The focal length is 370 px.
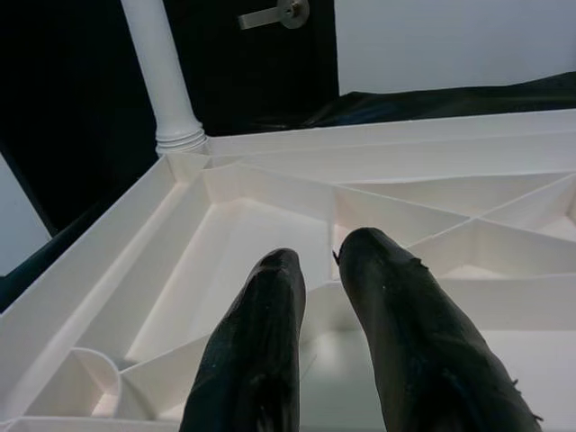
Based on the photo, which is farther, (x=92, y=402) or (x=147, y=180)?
(x=147, y=180)

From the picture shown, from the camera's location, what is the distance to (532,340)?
167mm

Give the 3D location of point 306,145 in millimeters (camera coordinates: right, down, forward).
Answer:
(14, -64, 335)

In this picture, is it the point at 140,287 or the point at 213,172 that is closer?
the point at 140,287

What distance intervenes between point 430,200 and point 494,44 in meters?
0.369

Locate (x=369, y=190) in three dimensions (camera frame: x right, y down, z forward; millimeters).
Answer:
(55, -17, 257)

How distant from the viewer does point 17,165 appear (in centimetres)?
86.4

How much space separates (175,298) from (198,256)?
0.137 feet

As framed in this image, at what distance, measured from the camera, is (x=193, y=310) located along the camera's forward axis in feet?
0.674

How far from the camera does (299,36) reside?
619 mm

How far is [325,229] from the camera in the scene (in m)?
0.256

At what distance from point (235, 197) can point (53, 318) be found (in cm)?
15.6

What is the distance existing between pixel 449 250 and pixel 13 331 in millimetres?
232

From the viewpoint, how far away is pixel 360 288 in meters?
0.086

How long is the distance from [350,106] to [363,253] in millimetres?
414

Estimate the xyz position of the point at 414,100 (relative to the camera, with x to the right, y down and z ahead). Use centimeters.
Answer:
(15.8, -14.7, 46.7)

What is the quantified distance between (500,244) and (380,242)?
5.70 inches

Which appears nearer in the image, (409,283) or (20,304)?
(409,283)

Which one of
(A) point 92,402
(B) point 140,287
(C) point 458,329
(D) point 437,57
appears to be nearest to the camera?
(C) point 458,329

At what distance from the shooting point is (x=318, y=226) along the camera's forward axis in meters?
0.262

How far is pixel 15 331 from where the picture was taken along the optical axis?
18.3 cm

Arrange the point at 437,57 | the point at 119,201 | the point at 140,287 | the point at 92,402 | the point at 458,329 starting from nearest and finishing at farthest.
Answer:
the point at 458,329, the point at 92,402, the point at 140,287, the point at 119,201, the point at 437,57

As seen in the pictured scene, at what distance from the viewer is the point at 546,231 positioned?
222mm
